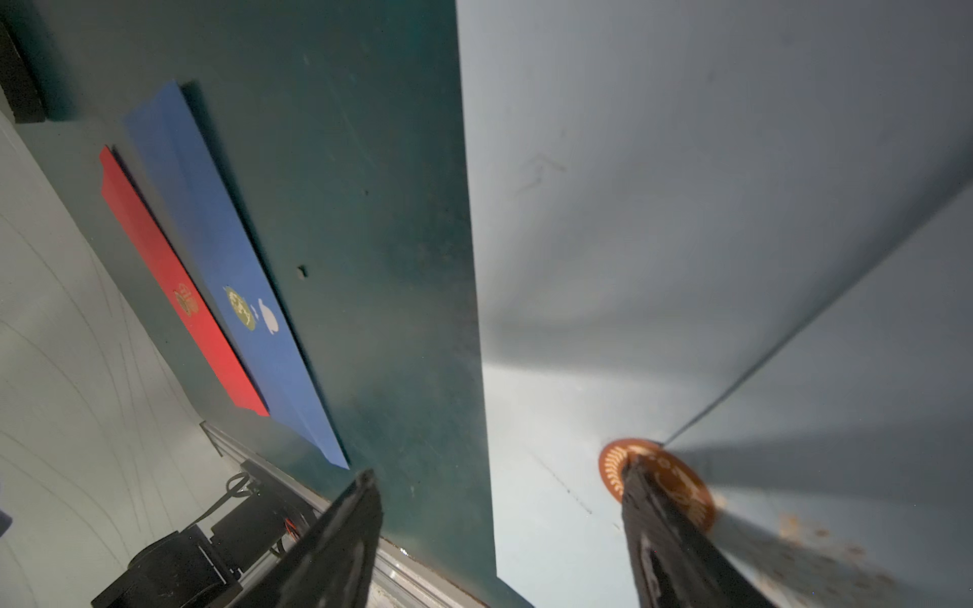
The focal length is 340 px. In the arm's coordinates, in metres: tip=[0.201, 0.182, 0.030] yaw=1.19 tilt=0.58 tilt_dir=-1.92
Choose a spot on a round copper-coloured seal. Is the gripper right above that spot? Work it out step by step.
Round copper-coloured seal: pixel (680, 478)
Going straight down, the gripper lands at: (537, 431)
Gap right in the image ~ 0.041 m
Gap up in the image ~ 0.009 m, ignoring height (the point only appears below the landing spot because of the viewpoint)
Image right, in the arm's axes = (cos(yaw), sin(yaw)) = (cos(1.19), sin(1.19)) = (0.372, 0.928)
Image up, in the arm's axes = (-sin(yaw), cos(yaw)) = (-0.928, 0.372)
Move = gap right * image right + gap up * image up = 0.041 * (0.372, 0.928) + 0.009 * (-0.928, 0.372) = (0.007, 0.041) m
Target = tip + move = (0.201, 0.182) + (0.007, 0.041) = (0.208, 0.223) m
Distance to move = sqrt(0.007**2 + 0.041**2) = 0.042 m
Lined up (within 0.02 m)? 0.042 >= 0.02, so no
